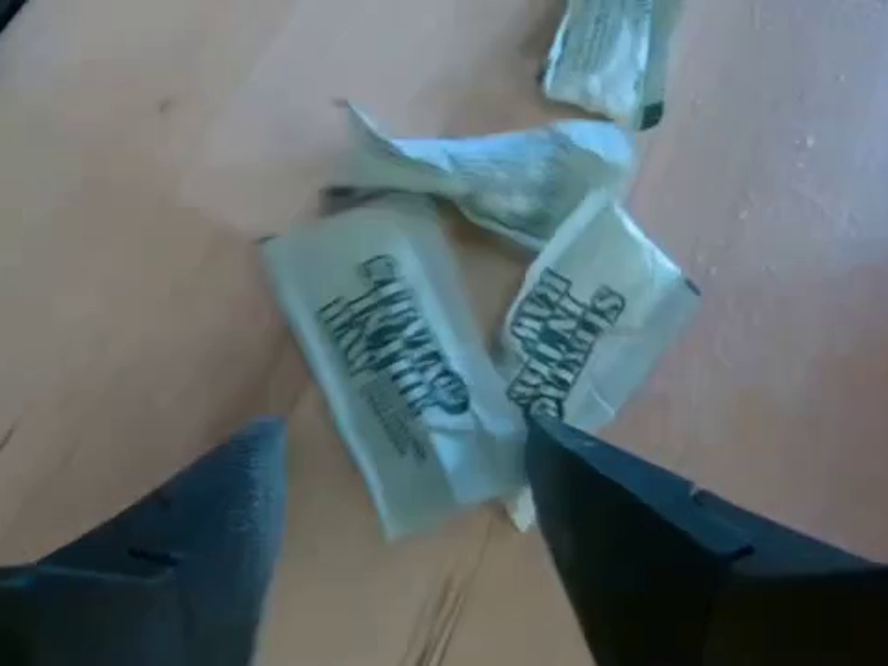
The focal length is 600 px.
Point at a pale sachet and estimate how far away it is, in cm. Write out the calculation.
Pixel: (367, 280)
Edge pixels: (338, 214), (462, 505)
Size in pixels = sqrt((462 - 338)^2 + (505 - 214)^2) = 316 px
Physical size ≈ 6.1 cm
Distance from the camera = focal length * physical size / size in pixels = 600 * 6.1 / 316 = 11.6 cm
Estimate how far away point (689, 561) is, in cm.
6.3
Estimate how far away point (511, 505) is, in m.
0.111
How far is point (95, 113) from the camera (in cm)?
12.6
